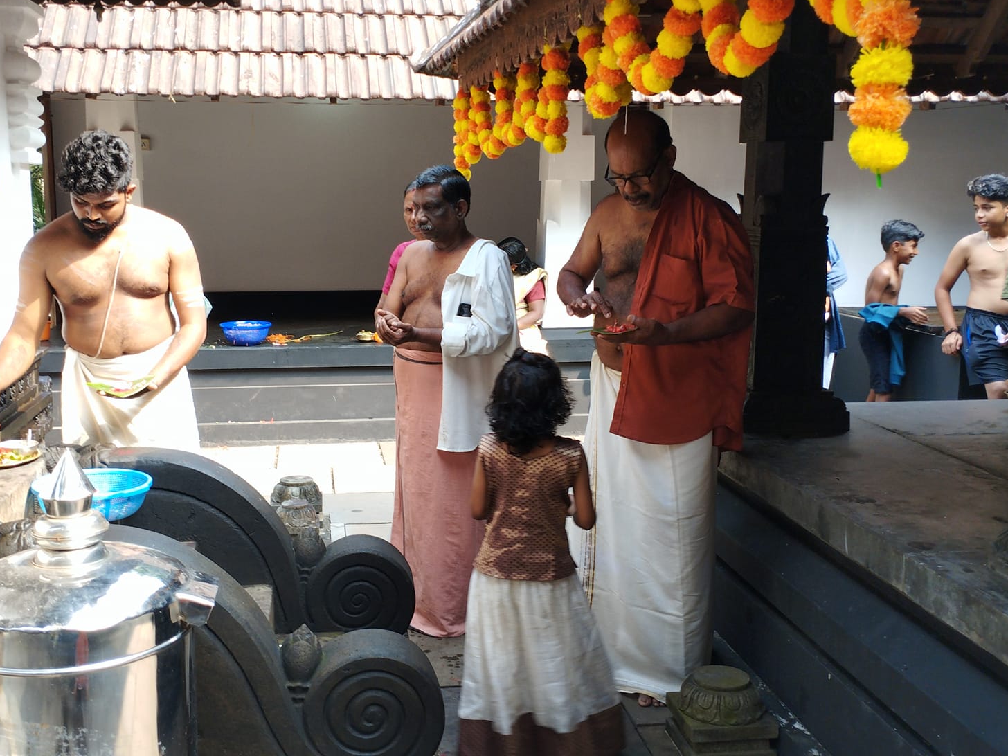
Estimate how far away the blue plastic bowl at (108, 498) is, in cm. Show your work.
Edge pixels: (30, 489), (146, 497)
True span ≈ 35.9 cm
Span in the image = sqrt((146 - 30)^2 + (497 - 489)^2) = 116 px
Focal length ≈ 1050 px
Depth = focal length * true span / span in the image = 1050 * 35.9 / 116 = 325.0 cm
